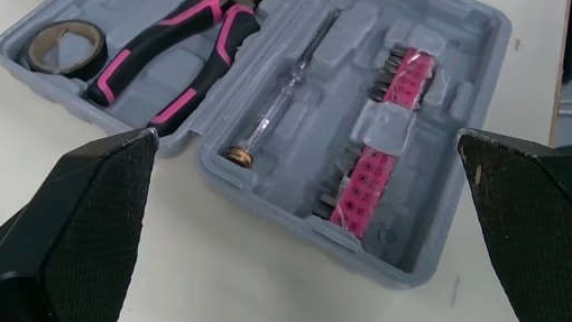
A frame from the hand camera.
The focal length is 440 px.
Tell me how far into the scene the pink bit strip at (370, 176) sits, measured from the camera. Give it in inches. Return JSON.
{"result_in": 8.4}
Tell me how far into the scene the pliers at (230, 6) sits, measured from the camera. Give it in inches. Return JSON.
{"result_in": 10.9}
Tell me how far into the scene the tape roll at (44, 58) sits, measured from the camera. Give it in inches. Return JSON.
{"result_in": 9.5}
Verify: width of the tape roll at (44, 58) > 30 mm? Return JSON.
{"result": true}
